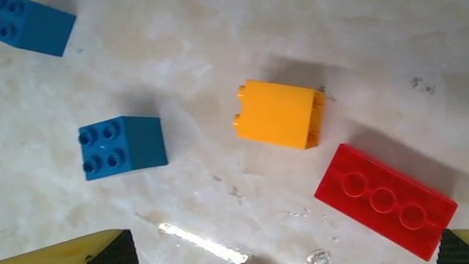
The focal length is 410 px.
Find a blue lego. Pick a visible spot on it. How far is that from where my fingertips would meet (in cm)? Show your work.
Where the fingertips would meet: at (288, 250), depth: about 9.3 cm
Blue lego: at (29, 25), depth: about 26.1 cm
Ahead = object depth - fingertip depth = 26.1 - 9.3 = 16.8 cm
Right of the fingertips: about -16.5 cm
Down from the fingertips: about -8.0 cm
Straight-line distance = sqrt(ahead^2 + right^2 + down^2) = sqrt(16.8^2 + (-16.5)^2 + (-8.0)^2) = 24.9 cm
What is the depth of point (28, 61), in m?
0.30
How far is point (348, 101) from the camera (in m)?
0.24
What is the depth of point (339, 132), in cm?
23.6
